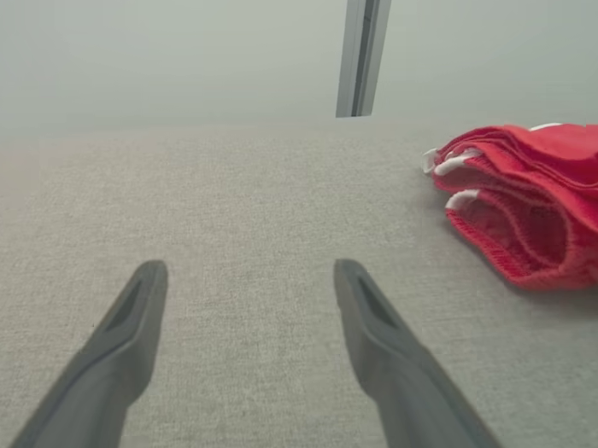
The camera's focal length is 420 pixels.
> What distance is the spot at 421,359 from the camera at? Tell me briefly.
About 7.6 cm.
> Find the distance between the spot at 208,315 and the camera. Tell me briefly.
Its depth is about 19.9 cm.
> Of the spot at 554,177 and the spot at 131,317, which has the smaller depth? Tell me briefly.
It's the spot at 131,317.
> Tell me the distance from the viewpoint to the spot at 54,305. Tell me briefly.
Maybe 20.1 cm.
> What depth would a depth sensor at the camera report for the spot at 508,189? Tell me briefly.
23.1 cm.
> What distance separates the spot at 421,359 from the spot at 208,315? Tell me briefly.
I get 14.1 cm.
